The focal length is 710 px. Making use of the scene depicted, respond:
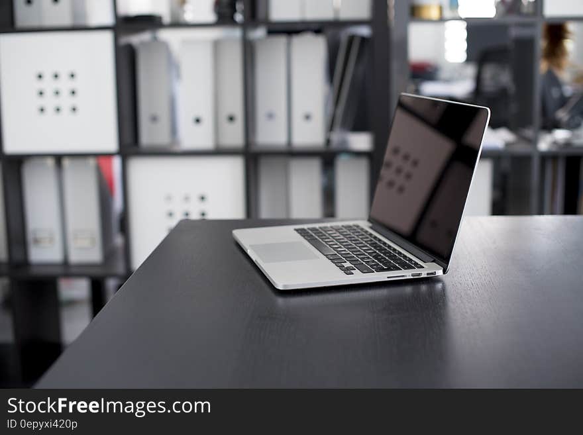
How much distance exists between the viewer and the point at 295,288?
794 millimetres

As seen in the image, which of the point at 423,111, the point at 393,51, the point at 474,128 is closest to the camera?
the point at 474,128

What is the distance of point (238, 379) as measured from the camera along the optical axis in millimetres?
567

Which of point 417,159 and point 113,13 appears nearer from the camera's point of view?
point 417,159

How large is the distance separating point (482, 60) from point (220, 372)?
4485 millimetres

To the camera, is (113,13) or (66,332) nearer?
(113,13)

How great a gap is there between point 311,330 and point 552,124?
334cm

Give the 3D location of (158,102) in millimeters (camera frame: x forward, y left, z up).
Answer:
(2307, 431, 370)

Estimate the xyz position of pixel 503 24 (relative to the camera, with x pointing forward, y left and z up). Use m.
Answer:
(2.12, -0.63, 0.57)

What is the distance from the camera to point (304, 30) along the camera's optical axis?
2.39 metres

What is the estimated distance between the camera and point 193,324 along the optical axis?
0.69 meters

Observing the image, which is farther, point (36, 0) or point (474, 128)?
point (36, 0)

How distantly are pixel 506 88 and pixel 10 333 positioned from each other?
10.2ft

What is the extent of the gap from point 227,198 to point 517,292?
1.60 m

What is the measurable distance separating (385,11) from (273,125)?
0.50 m

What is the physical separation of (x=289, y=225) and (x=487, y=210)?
130 centimetres

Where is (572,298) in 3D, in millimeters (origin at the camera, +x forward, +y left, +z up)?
(766, -301, -87)

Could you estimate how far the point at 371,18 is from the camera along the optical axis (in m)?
2.17

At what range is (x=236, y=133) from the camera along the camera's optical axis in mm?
2299

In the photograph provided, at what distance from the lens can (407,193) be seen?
1.01 metres

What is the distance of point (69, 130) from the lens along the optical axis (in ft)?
7.48

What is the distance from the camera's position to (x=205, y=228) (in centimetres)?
115

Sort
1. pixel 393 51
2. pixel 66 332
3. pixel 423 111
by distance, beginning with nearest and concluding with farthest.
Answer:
pixel 423 111, pixel 393 51, pixel 66 332
